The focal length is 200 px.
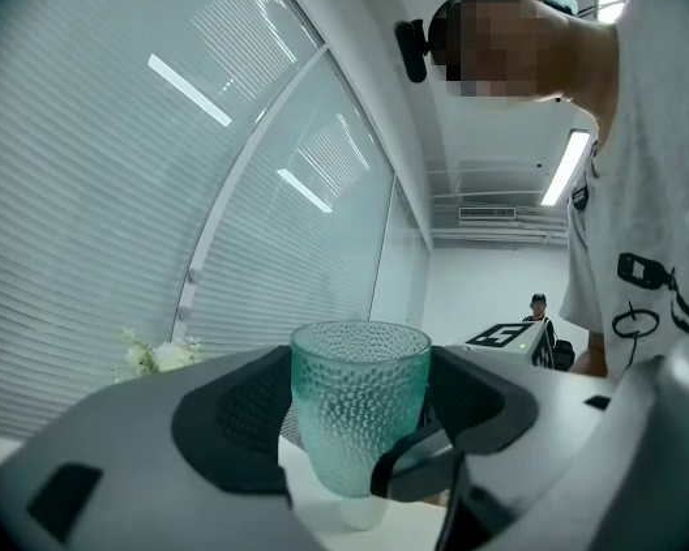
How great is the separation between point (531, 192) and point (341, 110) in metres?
3.321

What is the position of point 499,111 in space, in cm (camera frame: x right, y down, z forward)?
(174.0, -185.5, 140.3)

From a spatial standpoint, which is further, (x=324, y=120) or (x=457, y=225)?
(x=457, y=225)

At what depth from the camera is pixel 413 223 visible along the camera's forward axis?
2.182 metres

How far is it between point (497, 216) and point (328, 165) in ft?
9.902

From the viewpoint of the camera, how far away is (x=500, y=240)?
10.040ft

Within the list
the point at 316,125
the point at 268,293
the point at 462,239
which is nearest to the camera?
the point at 268,293

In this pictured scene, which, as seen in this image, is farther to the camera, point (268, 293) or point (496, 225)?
point (496, 225)

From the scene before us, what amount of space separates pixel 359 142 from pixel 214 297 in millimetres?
1120

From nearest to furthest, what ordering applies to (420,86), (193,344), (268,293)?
(193,344)
(268,293)
(420,86)

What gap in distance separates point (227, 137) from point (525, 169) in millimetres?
3509

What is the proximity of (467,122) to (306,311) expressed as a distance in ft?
8.844

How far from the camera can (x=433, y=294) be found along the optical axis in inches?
128.89

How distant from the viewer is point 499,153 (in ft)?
6.259

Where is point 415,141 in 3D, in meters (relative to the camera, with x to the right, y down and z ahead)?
(0.873, -1.676, 2.042)

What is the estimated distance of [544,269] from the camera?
255.8 cm

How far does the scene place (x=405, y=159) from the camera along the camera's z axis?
1.720m

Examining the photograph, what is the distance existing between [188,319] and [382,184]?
1403 millimetres

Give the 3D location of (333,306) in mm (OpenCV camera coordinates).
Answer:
(-57, 156, 994)

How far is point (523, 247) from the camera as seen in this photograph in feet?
9.294

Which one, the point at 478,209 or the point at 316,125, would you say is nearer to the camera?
the point at 316,125

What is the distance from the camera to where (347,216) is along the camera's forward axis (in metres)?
1.030

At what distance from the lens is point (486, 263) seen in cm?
307.4
